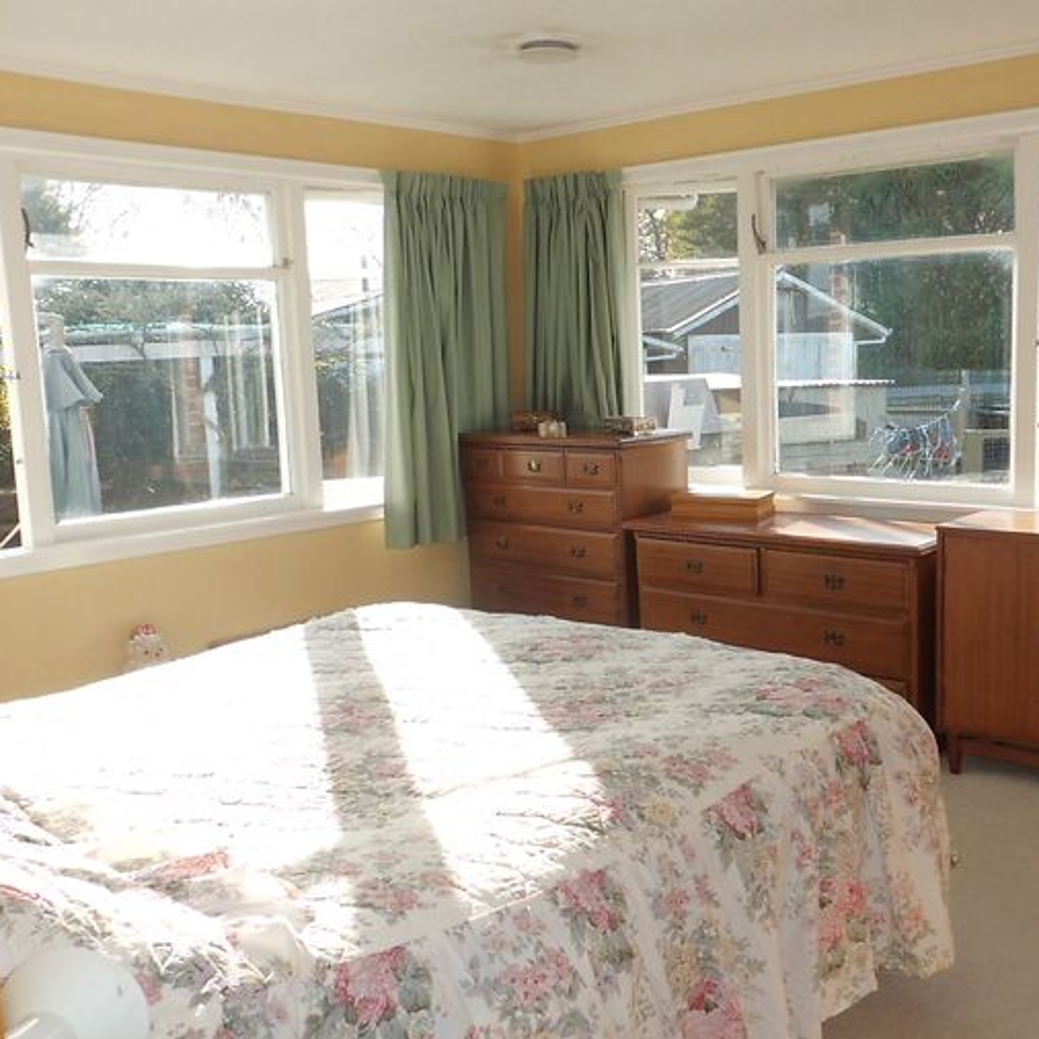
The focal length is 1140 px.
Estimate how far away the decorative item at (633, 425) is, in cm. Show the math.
Edge pixels: (603, 425), (657, 425)
Physical size: about 22.6 cm
Size in pixels = 657 - 603 = 54 px
Depth = focal length * physical size / size in pixels = 1140 * 22.6 / 54 = 477.1 cm
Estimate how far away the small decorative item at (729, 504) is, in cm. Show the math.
Edge pixels: (670, 505), (775, 507)
Physical size: about 41.9 cm
Size in pixels = sqrt((775 - 670)^2 + (507 - 505)^2) = 105 px
Depth = focal length * physical size / size in pixels = 1140 * 41.9 / 105 = 454.9 cm
